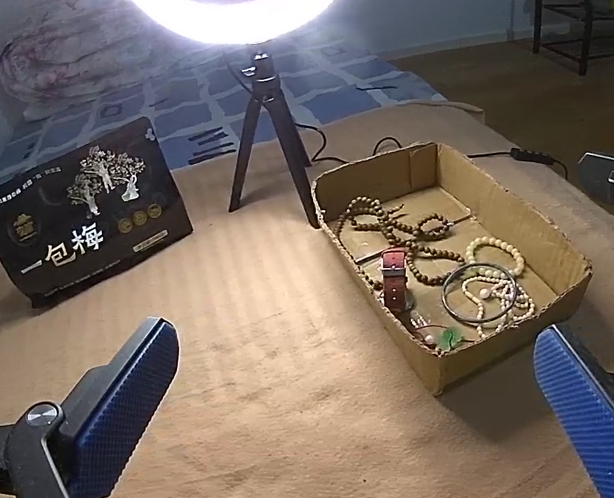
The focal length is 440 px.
Query: Less than 1.4 m from the camera: is that where the surface at (388, 119) is? Yes or no?
Result: Yes
Query: Please compute the straight-line distance between the surface at (59, 20) and the surface at (60, 19).
Result: In the real scene, the surface at (59, 20) and the surface at (60, 19) are separated by 0.004 m, point to point.
Query: Give me the depth of the surface at (613, 257).
Result: The depth of the surface at (613, 257) is 0.387 m.
Query: Tell me how much more distant the surface at (162, 71) is than the surface at (490, 195).
Result: With the surface at (490, 195) set to zero depth, the surface at (162, 71) sits at 0.666 m.
Query: Find out if the surface at (60, 19) is farther than 2 m from the camera
Yes or no?
Result: No
Query: Give me the depth of the surface at (190, 113).
Result: Measured from the camera, the surface at (190, 113) is 0.858 m away.
Query: What's the range from the camera to the surface at (59, 20)?
Result: The depth at the surface at (59, 20) is 0.892 m.
Query: How far apart are the surface at (388, 119) and the surface at (162, 71) in real space, point to point?
Result: In the real scene, the surface at (388, 119) and the surface at (162, 71) are separated by 0.735 m, point to point.
